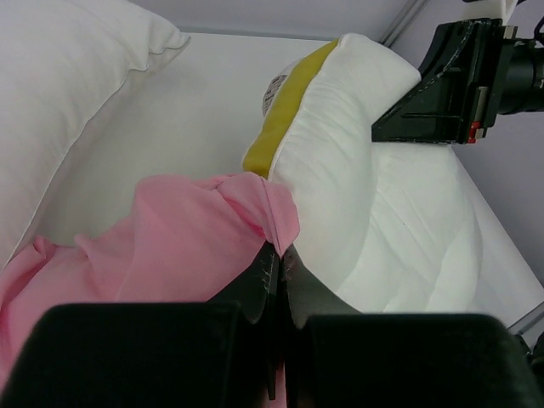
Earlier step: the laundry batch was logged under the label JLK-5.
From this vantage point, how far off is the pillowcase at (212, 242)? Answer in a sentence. The pillowcase at (212, 242) sits 17.7 cm from the camera.
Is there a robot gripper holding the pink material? Yes, it is.
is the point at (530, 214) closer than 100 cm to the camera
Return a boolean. True
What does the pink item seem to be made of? Soft fabric
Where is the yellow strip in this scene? The yellow strip is on the edge of a puffy white item.
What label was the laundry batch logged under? The laundry batch was logged under the label JLK-5.
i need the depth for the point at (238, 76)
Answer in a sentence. The point at (238, 76) lies at roughly 61.6 cm from the camera.
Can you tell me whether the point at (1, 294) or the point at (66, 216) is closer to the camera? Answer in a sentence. Between the point at (1, 294) and the point at (66, 216), the one closer to the camera is the point at (1, 294).
